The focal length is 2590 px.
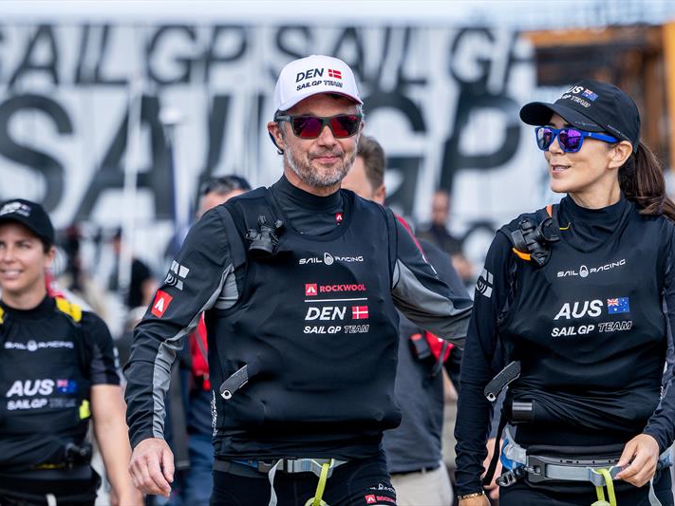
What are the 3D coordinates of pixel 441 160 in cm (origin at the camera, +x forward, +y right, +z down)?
(3669, 148, -131)

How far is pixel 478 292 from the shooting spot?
959cm

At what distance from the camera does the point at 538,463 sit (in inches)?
352

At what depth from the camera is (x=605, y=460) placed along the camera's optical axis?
8.82m

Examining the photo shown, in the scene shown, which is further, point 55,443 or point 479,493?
point 55,443

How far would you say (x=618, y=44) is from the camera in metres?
50.4

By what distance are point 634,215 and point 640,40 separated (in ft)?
136

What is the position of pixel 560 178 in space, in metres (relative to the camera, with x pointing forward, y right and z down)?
(9.31, 0.80, -0.27)

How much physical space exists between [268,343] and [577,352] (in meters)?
1.07

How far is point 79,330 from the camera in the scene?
40.0 ft

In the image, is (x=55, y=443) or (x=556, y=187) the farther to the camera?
(x=55, y=443)

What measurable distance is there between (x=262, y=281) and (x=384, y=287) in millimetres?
524

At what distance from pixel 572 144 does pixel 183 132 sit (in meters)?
26.1

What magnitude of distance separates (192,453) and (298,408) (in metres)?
5.04

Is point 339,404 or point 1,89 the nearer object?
point 339,404

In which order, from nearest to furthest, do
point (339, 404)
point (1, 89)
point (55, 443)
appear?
point (339, 404)
point (55, 443)
point (1, 89)

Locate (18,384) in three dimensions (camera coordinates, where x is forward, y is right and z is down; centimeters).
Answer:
(1180, -145, 60)

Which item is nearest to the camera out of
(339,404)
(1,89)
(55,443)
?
(339,404)

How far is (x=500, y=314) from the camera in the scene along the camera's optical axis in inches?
373

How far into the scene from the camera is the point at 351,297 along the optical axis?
356 inches

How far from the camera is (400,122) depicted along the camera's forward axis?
36689 millimetres

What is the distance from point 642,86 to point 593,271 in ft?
148

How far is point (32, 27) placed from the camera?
114 ft
